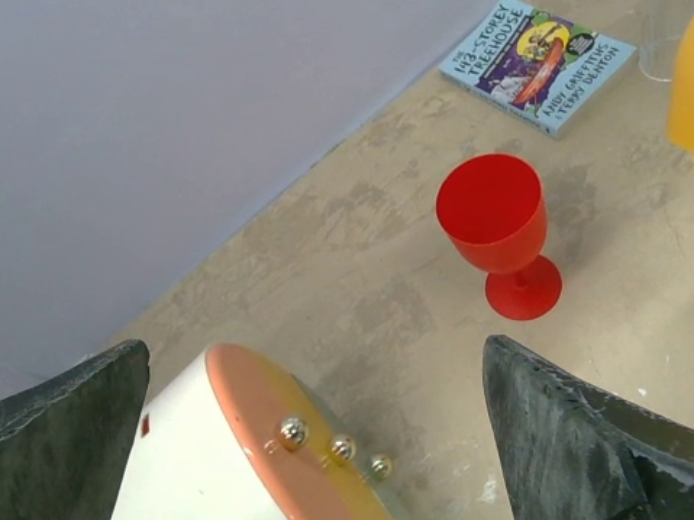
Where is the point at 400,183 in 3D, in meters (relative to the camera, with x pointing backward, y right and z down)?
(-0.693, 0.065, -0.094)

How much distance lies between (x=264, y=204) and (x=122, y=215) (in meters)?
0.18

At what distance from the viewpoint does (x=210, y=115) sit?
25.97 inches

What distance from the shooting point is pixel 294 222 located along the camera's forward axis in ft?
2.40

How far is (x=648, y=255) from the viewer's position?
0.53m

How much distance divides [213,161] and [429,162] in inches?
10.49

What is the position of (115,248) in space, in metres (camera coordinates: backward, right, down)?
(-0.698, -0.289, -0.015)

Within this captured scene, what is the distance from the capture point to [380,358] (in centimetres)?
59.3

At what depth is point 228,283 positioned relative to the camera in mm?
726

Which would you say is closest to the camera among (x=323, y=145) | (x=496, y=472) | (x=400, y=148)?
(x=496, y=472)

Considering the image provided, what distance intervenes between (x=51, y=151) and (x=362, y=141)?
1.225 feet

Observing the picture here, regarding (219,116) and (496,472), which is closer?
(496,472)

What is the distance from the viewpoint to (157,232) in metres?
0.72

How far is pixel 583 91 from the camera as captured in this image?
625mm

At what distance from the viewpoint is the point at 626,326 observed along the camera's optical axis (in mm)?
512

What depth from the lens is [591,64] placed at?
63.7 centimetres

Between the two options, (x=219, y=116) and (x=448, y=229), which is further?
(x=219, y=116)

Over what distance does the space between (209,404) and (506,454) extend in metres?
0.25

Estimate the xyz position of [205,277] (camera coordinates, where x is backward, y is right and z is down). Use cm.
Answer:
(-74.9, -18.9, 2.3)

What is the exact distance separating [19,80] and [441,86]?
489mm

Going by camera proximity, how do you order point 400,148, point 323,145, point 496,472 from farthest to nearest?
point 323,145 > point 400,148 > point 496,472

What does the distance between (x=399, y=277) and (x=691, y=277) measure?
0.929ft

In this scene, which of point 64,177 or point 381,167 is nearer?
point 64,177
